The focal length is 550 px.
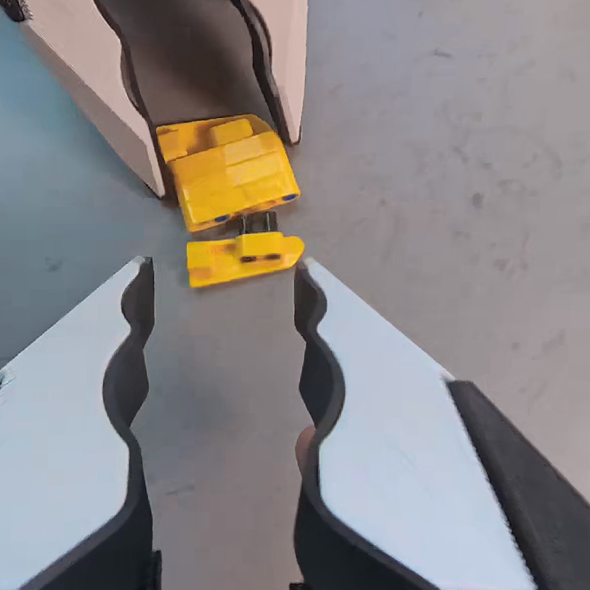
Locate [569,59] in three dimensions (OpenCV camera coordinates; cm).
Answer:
(9.3, -8.2, 21.1)

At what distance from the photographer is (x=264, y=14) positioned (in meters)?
0.160

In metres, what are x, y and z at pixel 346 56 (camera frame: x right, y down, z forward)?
(0.016, -0.085, 0.205)

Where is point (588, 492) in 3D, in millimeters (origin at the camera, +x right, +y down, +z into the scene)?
(86, 61, 177)

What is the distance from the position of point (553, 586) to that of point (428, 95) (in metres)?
0.173

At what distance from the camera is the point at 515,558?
0.225 ft

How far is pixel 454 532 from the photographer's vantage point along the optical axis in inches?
2.79

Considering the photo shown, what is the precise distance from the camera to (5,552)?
0.061m

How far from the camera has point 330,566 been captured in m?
0.072

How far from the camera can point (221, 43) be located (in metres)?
0.203

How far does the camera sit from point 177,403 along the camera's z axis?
0.172 meters

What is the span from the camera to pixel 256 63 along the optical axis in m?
0.175

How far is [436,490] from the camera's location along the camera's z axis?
0.250 ft
